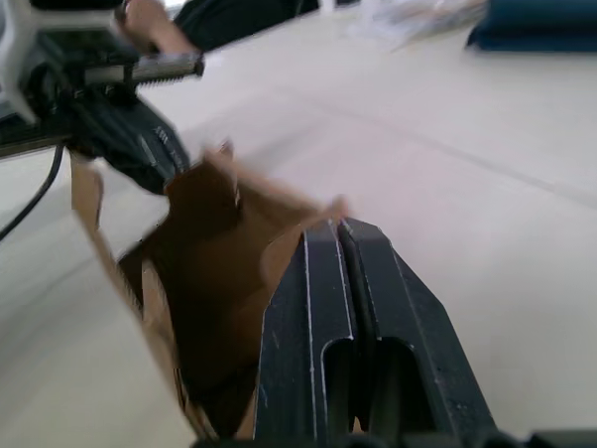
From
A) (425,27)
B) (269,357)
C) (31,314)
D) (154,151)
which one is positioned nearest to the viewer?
(269,357)

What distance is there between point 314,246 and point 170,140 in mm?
121

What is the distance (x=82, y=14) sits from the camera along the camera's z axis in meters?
0.167

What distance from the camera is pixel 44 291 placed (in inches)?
10.03

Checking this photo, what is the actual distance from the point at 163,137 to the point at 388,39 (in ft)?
1.417

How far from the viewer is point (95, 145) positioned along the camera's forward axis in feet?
0.567

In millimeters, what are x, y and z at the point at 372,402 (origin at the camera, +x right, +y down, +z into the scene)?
(12, 29, 63)

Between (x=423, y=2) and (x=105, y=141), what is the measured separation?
0.500 meters

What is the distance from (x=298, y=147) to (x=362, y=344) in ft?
0.908

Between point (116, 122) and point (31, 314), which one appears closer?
point (116, 122)

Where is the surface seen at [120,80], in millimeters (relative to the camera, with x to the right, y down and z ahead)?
(-84, -67, 182)

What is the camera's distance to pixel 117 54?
0.578 ft

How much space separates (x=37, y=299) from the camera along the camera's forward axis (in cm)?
25.1

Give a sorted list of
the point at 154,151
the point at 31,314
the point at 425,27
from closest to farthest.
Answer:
the point at 154,151 → the point at 31,314 → the point at 425,27

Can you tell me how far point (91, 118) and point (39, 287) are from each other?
15.2cm

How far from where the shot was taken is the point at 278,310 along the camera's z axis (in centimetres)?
6.5

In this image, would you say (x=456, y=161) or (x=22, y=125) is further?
(x=456, y=161)

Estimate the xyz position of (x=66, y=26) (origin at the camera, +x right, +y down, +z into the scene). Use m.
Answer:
(-0.101, -0.086, 0.167)

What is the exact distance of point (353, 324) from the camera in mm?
62

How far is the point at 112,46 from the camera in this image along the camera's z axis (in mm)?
175

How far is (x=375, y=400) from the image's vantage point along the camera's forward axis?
6.3cm

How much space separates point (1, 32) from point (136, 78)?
0.086 m
